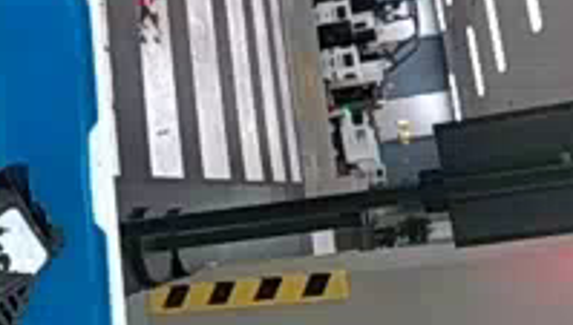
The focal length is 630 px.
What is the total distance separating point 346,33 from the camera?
819.2cm

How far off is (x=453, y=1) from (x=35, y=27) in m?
8.37

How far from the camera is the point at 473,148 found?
1700mm

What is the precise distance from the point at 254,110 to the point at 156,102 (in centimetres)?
195.2

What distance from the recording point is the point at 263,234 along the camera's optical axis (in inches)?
99.98

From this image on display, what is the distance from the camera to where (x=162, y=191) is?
285.6 centimetres

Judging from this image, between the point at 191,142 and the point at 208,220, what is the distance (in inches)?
62.87

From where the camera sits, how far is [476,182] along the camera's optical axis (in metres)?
1.63

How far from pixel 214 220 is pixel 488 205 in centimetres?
73.2

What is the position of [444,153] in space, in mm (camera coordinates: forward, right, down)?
(1711, 423, -27)

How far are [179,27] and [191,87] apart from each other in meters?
0.34

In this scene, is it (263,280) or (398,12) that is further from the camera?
(398,12)

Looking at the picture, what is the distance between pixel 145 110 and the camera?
2.73 m

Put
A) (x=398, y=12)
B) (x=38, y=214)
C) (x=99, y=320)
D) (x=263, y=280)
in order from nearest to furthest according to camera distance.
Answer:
(x=38, y=214) → (x=99, y=320) → (x=263, y=280) → (x=398, y=12)

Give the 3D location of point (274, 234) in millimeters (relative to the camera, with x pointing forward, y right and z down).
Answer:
(2530, -49, 280)

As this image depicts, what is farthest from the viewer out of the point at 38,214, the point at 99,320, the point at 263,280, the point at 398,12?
the point at 398,12

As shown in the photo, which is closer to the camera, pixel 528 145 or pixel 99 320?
pixel 99 320

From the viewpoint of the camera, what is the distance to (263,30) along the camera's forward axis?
558.2 cm

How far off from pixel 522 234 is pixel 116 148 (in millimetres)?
1489

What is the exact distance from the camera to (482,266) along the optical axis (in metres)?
2.34

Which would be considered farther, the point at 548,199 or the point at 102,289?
the point at 548,199

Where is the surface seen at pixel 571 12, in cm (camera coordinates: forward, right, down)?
(526.6, 240.0, -127.1)

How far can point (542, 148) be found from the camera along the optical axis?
5.411ft
